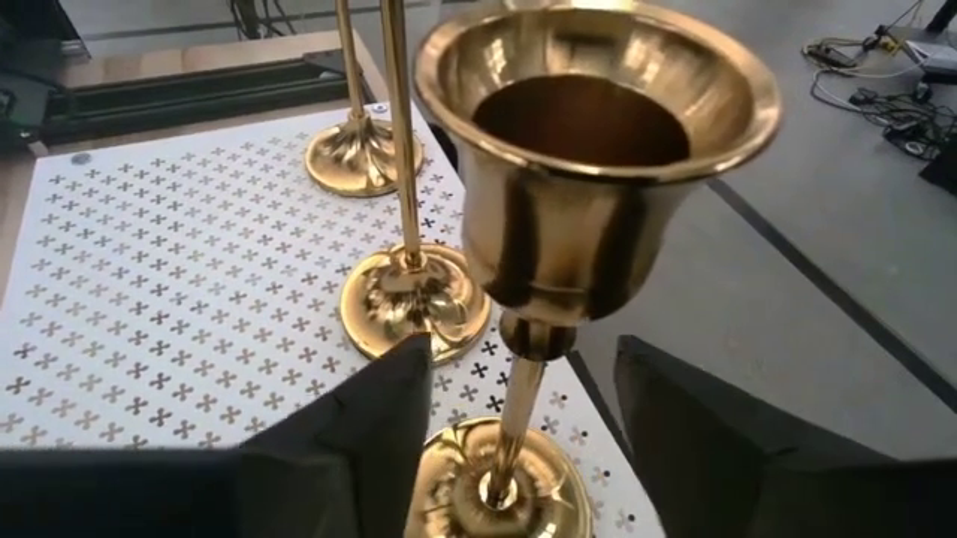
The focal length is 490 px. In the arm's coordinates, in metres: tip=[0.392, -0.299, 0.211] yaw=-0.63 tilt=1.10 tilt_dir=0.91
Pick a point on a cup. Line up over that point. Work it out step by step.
Cup: at (600, 142)
Spot straight below the gripper: (525, 353)
Gap right in the picture ≈ 0.002 m
Gap up in the picture ≈ -0.005 m (measured in the arm's xy plane; from this camera angle, the point appears above the landing spot)
Picture right, in the arm's axes = (cos(yaw), sin(yaw)) = (cos(-0.63), sin(-0.63)) = (0.808, -0.589)
Picture up, in the arm's axes = (-sin(yaw), cos(yaw)) = (0.589, 0.808)
Move = gap right × picture right + gap up × picture up = 0.002 × (0.808, -0.589) + (-0.005) × (0.589, 0.808) = (-0.001, -0.005) m
Goal = tip + move = (0.392, -0.299) + (-0.001, -0.005) = (0.391, -0.304) m
Distance to move = √((-0.001)² + (-0.005)²) = 0.005 m
Already lined up (within 0.02 m)? 0.005 < 0.02, so yes
